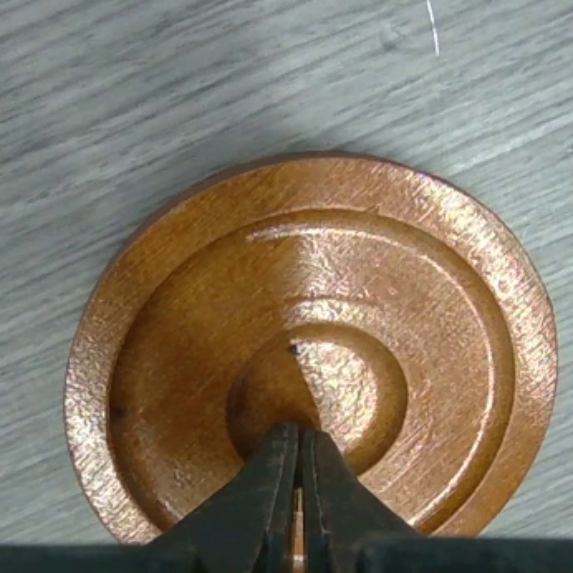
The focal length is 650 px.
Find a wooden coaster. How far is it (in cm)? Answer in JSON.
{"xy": [340, 293], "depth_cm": 13.5}
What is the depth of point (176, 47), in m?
0.12
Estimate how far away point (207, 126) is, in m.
0.12
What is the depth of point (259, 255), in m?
0.13
